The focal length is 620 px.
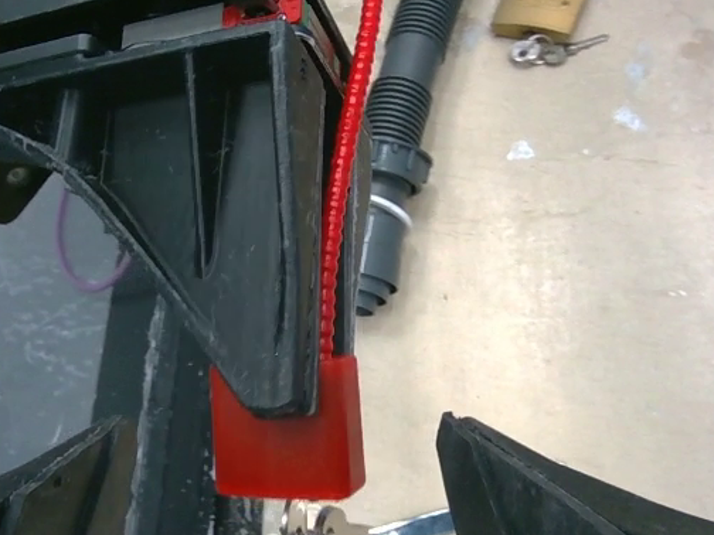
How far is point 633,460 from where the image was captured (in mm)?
358

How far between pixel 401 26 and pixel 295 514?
0.35 meters

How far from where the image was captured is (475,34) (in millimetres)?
492

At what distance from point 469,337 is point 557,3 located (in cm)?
25.1

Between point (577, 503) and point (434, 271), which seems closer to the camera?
point (577, 503)

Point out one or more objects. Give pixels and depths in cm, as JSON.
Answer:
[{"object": "lock", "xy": [286, 440], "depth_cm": 13.1}]

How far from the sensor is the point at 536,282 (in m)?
0.41

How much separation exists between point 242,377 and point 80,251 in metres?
0.45

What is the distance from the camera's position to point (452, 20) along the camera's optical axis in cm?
47.5

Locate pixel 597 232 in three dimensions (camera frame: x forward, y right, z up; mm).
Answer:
(412, 152, 21)

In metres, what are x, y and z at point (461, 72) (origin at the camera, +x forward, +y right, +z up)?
(0.483, 0.077, 0.147)

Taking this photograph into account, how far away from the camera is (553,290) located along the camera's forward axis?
1.330ft

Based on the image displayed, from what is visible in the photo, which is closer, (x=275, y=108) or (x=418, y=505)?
(x=275, y=108)

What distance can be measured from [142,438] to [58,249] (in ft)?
0.65

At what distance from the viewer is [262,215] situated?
133mm

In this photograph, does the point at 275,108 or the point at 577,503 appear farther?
the point at 275,108

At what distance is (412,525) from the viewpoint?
37.2 cm

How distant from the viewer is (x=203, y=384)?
0.44 meters
